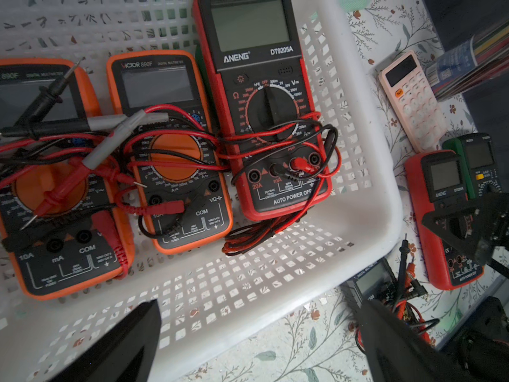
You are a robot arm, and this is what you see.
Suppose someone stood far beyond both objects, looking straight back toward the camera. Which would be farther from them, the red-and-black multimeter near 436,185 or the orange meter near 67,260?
the orange meter
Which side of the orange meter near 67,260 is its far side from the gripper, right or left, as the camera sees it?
left
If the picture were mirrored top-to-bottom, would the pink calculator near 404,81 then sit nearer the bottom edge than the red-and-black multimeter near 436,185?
yes
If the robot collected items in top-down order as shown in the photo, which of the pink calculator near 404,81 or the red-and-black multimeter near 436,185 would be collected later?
the red-and-black multimeter
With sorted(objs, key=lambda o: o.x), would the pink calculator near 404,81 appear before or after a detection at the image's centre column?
after
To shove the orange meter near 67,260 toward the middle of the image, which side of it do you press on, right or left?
left
